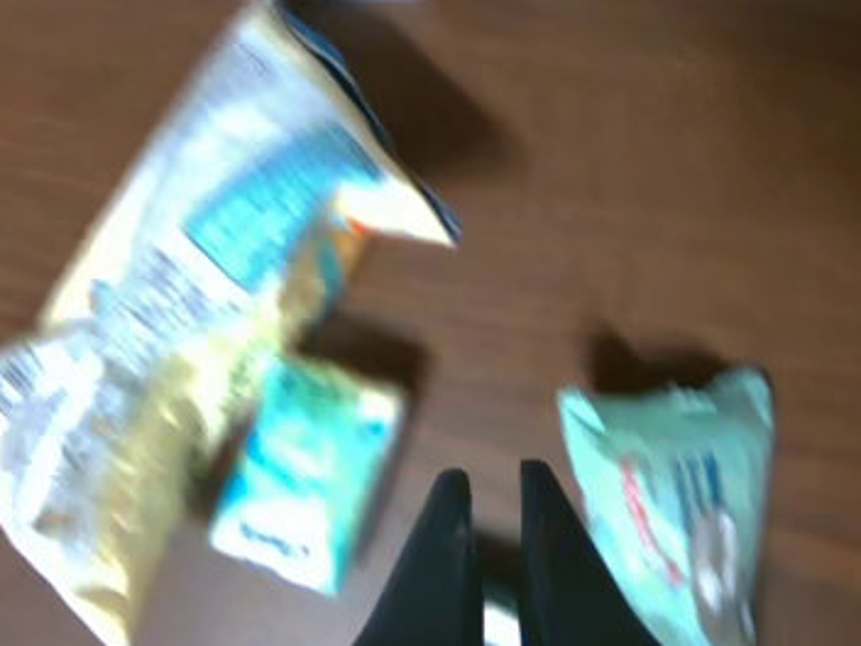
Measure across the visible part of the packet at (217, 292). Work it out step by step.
Real span: about 17.3 cm
Edges: (13, 544), (366, 109)
Apparent span = sqrt((366 - 13)^2 + (544 - 109)^2) = 560 px
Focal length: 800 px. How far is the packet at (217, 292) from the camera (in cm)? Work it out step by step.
Depth = focal length * real span / apparent span = 800 * 17.3 / 560 = 24.7 cm
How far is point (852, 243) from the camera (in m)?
0.289
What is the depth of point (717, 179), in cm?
29.7
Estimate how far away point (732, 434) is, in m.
0.262
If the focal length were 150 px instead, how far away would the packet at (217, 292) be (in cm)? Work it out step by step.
Depth = focal length * real span / apparent span = 150 * 17.3 / 560 = 4.6 cm
